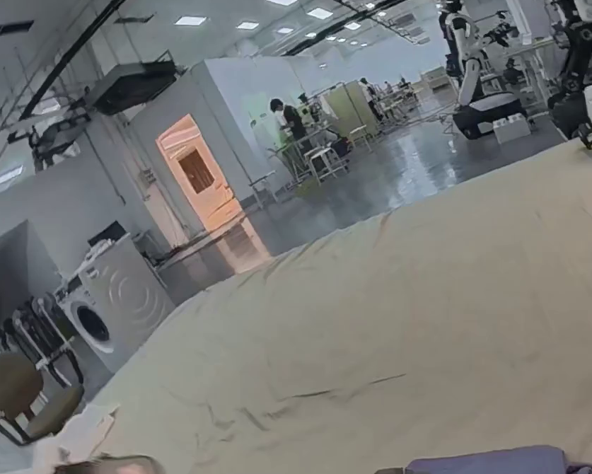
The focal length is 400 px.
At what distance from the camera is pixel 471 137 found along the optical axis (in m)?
3.753

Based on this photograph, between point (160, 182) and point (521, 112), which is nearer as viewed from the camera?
point (521, 112)

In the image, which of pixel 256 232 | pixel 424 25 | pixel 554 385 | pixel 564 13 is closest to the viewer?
pixel 554 385

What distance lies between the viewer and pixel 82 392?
1910 millimetres

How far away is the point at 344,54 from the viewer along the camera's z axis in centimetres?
736.1

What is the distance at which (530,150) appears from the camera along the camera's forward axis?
2632 mm

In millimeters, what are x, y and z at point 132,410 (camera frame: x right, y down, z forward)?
(-417, 393, 881)

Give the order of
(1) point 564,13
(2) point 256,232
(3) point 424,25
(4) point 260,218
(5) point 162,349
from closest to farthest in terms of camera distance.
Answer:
1. (5) point 162,349
2. (1) point 564,13
3. (2) point 256,232
4. (4) point 260,218
5. (3) point 424,25

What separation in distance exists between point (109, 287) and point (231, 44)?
6.485m

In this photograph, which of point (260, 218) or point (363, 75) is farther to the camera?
point (363, 75)

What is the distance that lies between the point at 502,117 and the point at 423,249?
3.319 meters

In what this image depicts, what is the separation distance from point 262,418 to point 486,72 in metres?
4.440

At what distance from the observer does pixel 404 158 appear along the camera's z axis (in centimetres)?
468.2

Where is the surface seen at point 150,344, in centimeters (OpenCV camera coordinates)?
(-51.5, 34.6, 131.7)

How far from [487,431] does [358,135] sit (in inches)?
277.50

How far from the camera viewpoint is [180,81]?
746.1cm

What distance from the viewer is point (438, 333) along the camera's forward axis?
0.514 meters

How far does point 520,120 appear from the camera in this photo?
3.018 metres

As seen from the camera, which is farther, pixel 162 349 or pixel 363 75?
pixel 363 75

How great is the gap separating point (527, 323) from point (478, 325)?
2.75 inches

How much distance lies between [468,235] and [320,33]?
7.643 metres

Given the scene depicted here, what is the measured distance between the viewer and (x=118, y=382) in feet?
3.836

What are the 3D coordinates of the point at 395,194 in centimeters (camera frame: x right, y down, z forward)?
(86.4, -38.8, 346.8)
